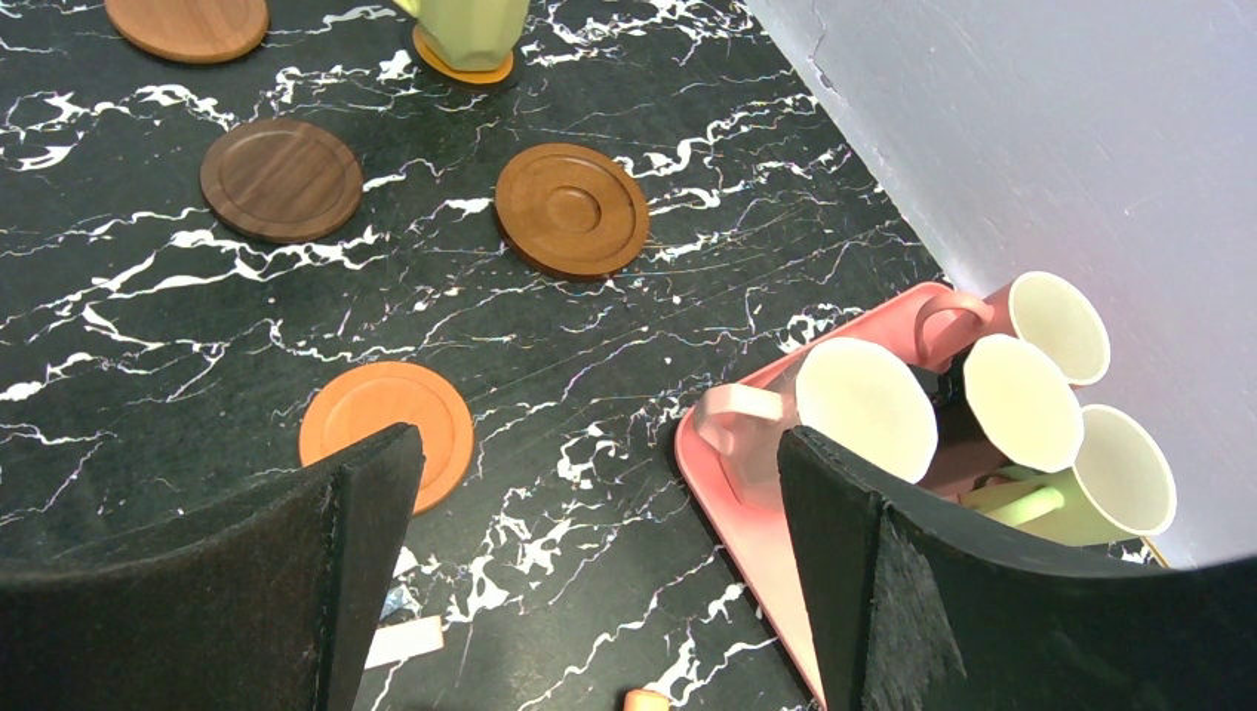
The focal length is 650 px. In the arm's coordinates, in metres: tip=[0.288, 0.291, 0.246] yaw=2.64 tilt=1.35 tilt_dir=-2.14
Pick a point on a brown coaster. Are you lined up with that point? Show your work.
Brown coaster: pixel (280, 174)
Going straight down, the gripper lands at: (484, 579)
Gap right in the image ≈ -0.147 m
Gap up in the image ≈ 0.230 m
Image right, in the arm's axes = (cos(yaw), sin(yaw)) = (cos(2.64), sin(2.64)) = (-0.877, 0.481)
Image up, in the arm's axes = (-sin(yaw), cos(yaw)) = (-0.481, -0.877)
Move = gap right × image right + gap up × image up = -0.147 × (-0.877, 0.481) + 0.230 × (-0.481, -0.877) = (0.018, -0.272) m
New position = tip + move = (0.288, 0.291) + (0.018, -0.272) = (0.306, 0.019) m
Distance to move = √(0.018² + (-0.272)²) = 0.273 m
Lined up (within 0.02 m)? 0.273 ≥ 0.02, so no
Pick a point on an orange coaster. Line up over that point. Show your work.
Orange coaster: pixel (386, 393)
Going straight down, the gripper lands at: (484, 579)
Gap right in the image ≈ -0.065 m
Gap up in the image ≈ 0.096 m
Image right, in the arm's axes = (cos(yaw), sin(yaw)) = (cos(2.64), sin(2.64)) = (-0.877, 0.481)
Image up, in the arm's axes = (-sin(yaw), cos(yaw)) = (-0.481, -0.877)
Move = gap right × image right + gap up × image up = -0.065 × (-0.877, 0.481) + 0.096 × (-0.481, -0.877) = (0.011, -0.115) m
New position = tip + move = (0.288, 0.291) + (0.011, -0.115) = (0.299, 0.176) m
Distance to move = √(0.011² + (-0.115)²) = 0.116 m
Lined up to begin with (within 0.02 m)? 0.116 ≥ 0.02, so no
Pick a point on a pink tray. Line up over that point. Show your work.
Pink tray: pixel (752, 529)
Going straight down, the gripper lands at: (484, 579)
Gap right in the image ≈ 0.161 m
Gap up in the image ≈ 0.035 m
Image right, in the arm's axes = (cos(yaw), sin(yaw)) = (cos(2.64), sin(2.64)) = (-0.877, 0.481)
Image up, in the arm's axes = (-sin(yaw), cos(yaw)) = (-0.481, -0.877)
Move = gap right × image right + gap up × image up = 0.161 × (-0.877, 0.481) + 0.035 × (-0.481, -0.877) = (-0.158, 0.047) m
New position = tip + move = (0.288, 0.291) + (-0.158, 0.047) = (0.130, 0.338) m
Distance to move = √((-0.158)² + 0.047²) = 0.165 m
Lined up to begin with (within 0.02 m)? 0.165 ≥ 0.02, so no
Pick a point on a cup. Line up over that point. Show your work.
Cup: pixel (848, 393)
Going straight down, the gripper lands at: (484, 579)
Gap right in the image ≈ 0.163 m
Gap up in the image ≈ 0.080 m
Image right, in the arm's axes = (cos(yaw), sin(yaw)) = (cos(2.64), sin(2.64)) = (-0.877, 0.481)
Image up, in the arm's axes = (-sin(yaw), cos(yaw)) = (-0.481, -0.877)
Move = gap right × image right + gap up × image up = 0.163 × (-0.877, 0.481) + 0.080 × (-0.481, -0.877) = (-0.181, 0.008) m
New position = tip + move = (0.288, 0.291) + (-0.181, 0.008) = (0.107, 0.299) m
Distance to move = √((-0.181)² + 0.008²) = 0.181 m
Lined up to begin with (within 0.02 m)? 0.181 ≥ 0.02, so no
